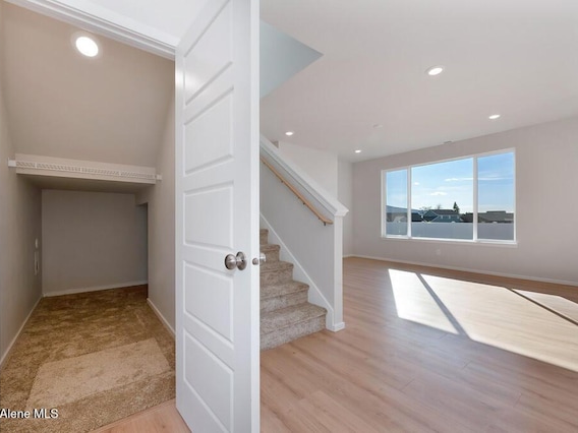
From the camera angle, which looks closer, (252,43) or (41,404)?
(252,43)

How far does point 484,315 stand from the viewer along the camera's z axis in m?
2.98

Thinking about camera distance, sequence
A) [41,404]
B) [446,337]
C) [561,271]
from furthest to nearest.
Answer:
[561,271], [446,337], [41,404]

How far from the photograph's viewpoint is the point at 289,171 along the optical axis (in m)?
3.10

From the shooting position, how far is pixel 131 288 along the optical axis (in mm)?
4460

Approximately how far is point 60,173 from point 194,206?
2.44 metres

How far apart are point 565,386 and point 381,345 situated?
1.12 m

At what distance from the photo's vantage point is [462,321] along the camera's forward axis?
9.22 feet

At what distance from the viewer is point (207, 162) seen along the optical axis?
126 centimetres

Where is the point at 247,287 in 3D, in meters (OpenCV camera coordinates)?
(-0.17, 0.28, 1.01)

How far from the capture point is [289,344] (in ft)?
7.60

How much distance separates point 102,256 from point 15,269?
2101 millimetres

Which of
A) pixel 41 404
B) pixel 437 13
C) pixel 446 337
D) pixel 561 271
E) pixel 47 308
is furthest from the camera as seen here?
pixel 561 271

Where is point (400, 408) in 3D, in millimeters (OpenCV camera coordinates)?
(647, 1125, 1552)

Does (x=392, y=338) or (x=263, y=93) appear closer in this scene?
(x=392, y=338)

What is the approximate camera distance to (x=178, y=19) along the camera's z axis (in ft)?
5.04

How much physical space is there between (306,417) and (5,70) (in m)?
3.20

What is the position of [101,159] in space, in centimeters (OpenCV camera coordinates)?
(-217, -66, 288)

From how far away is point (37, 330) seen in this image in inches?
101

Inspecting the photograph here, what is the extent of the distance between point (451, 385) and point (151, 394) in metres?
1.98

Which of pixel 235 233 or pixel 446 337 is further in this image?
pixel 446 337

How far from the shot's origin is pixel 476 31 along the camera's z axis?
89.5 inches

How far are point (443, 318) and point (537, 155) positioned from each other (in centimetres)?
376
